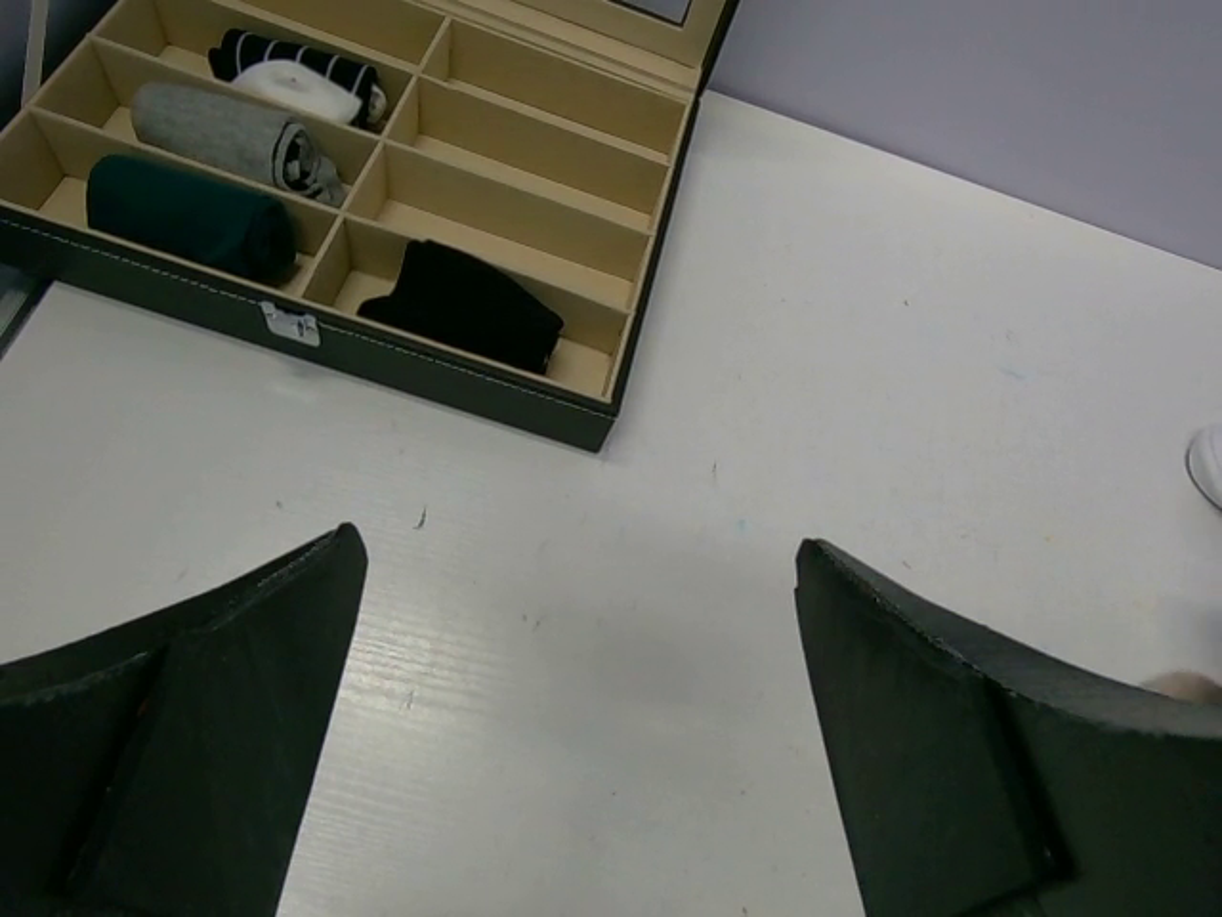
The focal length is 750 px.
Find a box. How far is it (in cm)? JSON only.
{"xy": [527, 151], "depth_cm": 47.8}
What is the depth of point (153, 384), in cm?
38.1
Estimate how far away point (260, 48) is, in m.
0.425
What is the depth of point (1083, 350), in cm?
54.3
